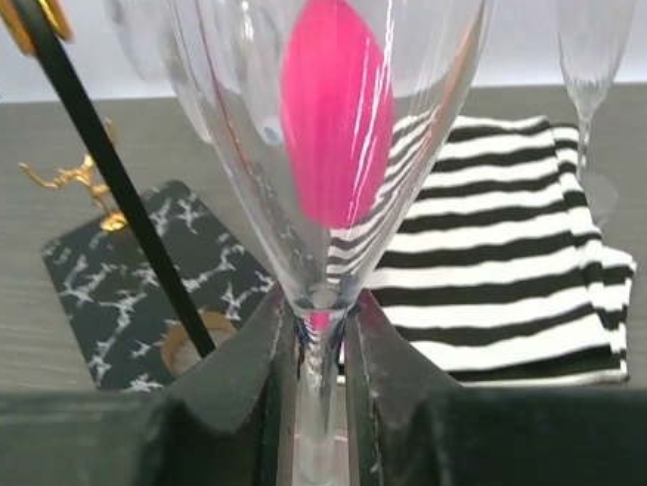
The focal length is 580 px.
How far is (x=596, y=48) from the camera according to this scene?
1.218 feet

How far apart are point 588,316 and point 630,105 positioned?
0.293 m

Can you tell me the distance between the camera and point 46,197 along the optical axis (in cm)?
61.4

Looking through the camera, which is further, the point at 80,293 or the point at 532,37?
the point at 532,37

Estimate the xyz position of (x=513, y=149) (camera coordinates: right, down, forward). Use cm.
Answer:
(16.4, -8.1, 49.7)

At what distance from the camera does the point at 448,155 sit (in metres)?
0.511

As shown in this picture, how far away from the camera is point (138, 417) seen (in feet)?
0.115

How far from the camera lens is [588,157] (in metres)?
0.488

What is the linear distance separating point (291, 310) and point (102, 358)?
1.045ft

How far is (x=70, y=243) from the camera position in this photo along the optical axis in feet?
1.664

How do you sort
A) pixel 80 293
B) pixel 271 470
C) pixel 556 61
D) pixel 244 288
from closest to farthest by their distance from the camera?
pixel 271 470, pixel 244 288, pixel 80 293, pixel 556 61

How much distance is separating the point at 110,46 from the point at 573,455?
0.813 metres

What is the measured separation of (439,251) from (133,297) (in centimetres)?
23.0

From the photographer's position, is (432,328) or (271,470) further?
(432,328)

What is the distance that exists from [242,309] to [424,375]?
329 mm

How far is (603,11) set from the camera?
1.166ft

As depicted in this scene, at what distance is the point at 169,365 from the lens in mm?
385

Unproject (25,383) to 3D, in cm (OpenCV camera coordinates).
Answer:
(-21.5, 10.1, 42.0)

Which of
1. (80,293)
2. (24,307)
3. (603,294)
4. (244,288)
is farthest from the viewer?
(24,307)

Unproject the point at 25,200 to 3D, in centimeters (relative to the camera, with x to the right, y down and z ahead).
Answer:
(-31.7, -4.6, 61.6)

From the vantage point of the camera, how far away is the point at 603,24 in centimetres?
36.1

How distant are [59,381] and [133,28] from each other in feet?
0.963

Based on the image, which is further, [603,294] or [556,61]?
[556,61]
